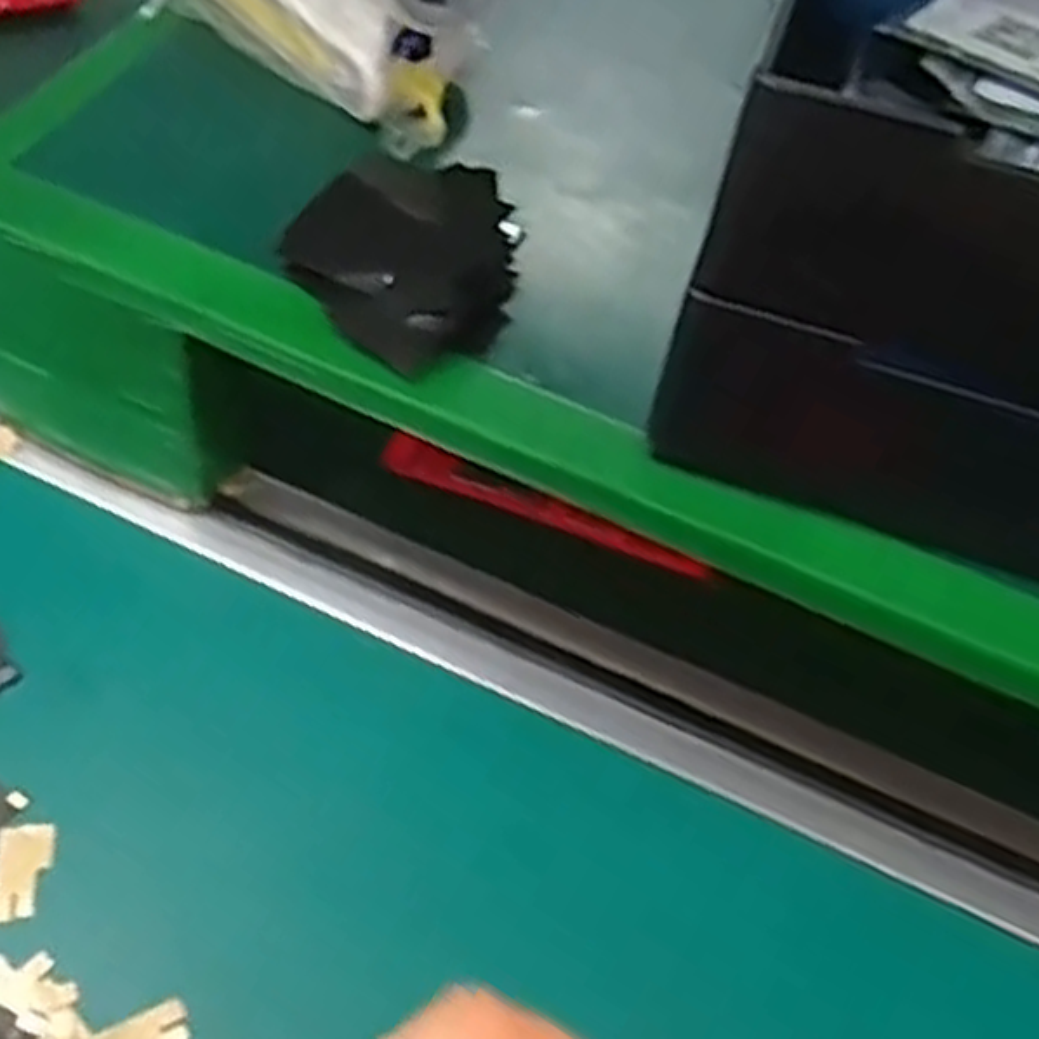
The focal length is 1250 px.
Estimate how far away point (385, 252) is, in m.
0.351
